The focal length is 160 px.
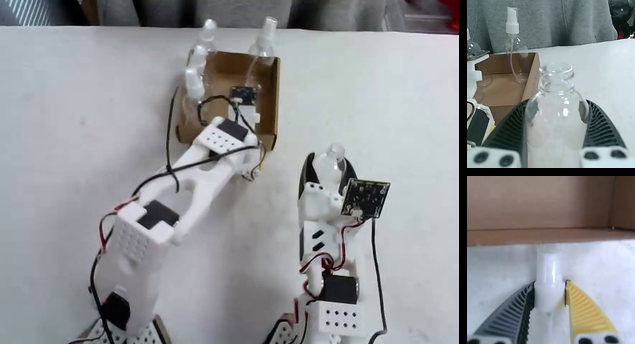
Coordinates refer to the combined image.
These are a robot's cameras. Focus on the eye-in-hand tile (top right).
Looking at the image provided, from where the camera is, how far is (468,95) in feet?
0.560

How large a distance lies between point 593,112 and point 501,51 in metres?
0.406

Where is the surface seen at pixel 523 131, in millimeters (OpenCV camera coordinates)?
(-17, 30, 101)

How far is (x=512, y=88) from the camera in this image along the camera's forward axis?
1.116ft

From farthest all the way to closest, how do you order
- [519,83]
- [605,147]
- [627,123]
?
[519,83]
[627,123]
[605,147]

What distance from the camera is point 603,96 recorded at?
296mm

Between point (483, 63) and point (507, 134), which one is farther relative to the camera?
point (483, 63)

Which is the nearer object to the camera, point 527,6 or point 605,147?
point 605,147

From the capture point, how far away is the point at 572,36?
1.534ft

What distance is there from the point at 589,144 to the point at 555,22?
1.326 ft

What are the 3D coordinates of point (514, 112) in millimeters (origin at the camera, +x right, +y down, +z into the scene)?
(-25, 19, 110)

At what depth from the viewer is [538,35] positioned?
441 mm

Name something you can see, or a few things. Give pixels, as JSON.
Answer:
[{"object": "clear bottle", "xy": [557, 87]}, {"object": "capped bottle", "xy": [512, 48]}]

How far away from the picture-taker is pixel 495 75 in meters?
0.380

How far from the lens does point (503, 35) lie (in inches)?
16.96

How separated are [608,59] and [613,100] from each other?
14.9cm

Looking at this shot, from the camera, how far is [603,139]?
0.087m

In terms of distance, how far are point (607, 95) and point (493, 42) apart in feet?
1.087
